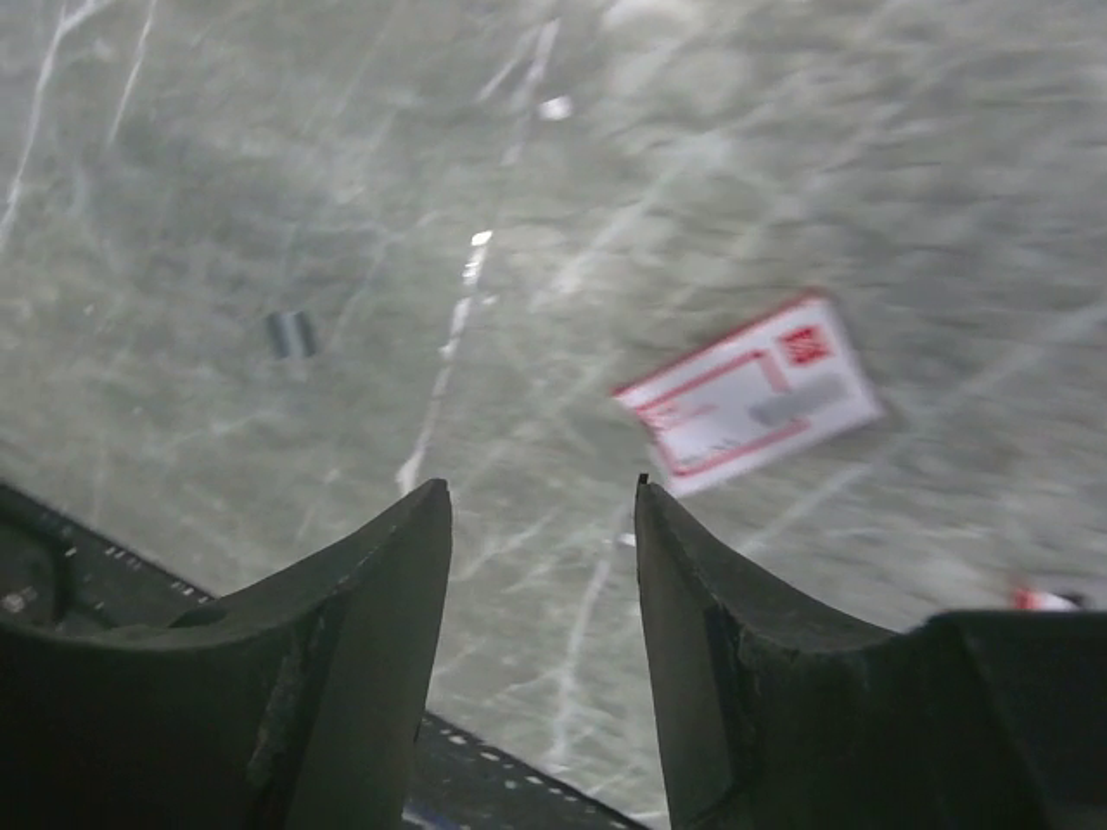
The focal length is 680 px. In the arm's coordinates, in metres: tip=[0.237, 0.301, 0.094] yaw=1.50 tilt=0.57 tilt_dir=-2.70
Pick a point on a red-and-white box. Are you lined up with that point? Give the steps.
Red-and-white box: pixel (782, 384)
Spot straight below the gripper: (619, 390)
Gap right in the image: about 0.048 m
Gap up in the image: about 0.006 m
Image right, in the arm's axes = (cos(yaw), sin(yaw)) = (cos(1.50), sin(1.50)) = (0.071, 0.997)
Image up, in the arm's axes = (-sin(yaw), cos(yaw)) = (-0.997, 0.071)
Move = gap right * image right + gap up * image up = 0.048 * (0.071, 0.997) + 0.006 * (-0.997, 0.071) = (-0.003, 0.048) m
Target = tip + move = (0.237, 0.301) + (-0.003, 0.048) = (0.234, 0.349) m
Length of the move = sqrt((-0.003)^2 + 0.048^2) = 0.048 m
Lined up (within 0.02 m)? 0.048 >= 0.02, so no
